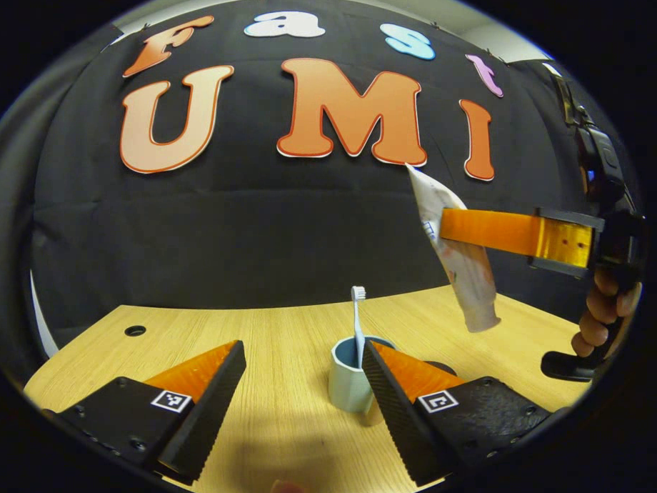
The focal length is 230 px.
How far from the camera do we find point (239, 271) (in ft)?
1.714

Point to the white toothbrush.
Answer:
(358, 316)

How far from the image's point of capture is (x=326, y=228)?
54.8 centimetres

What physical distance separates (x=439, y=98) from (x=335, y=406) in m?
0.911

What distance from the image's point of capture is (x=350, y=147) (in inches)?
19.62

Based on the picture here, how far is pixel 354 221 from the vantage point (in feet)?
1.843

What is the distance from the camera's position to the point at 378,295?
0.653m

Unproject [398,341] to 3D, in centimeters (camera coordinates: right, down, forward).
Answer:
(15.1, 22.3, 42.7)

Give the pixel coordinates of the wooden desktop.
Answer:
(276, 428)

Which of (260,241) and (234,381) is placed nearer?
(234,381)

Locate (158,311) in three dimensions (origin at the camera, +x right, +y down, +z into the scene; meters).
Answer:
(-0.464, 0.207, 0.481)

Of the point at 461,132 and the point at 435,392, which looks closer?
the point at 435,392

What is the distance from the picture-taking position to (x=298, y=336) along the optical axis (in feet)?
1.484

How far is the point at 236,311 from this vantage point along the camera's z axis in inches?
21.45

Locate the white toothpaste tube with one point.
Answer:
(463, 267)

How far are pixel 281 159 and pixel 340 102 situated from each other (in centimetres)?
22.7

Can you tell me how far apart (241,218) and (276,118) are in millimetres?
278

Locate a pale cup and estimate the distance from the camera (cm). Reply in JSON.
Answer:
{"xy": [349, 384], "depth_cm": 23.0}

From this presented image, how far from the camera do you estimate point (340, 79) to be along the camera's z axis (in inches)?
17.15

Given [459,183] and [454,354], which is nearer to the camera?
[454,354]
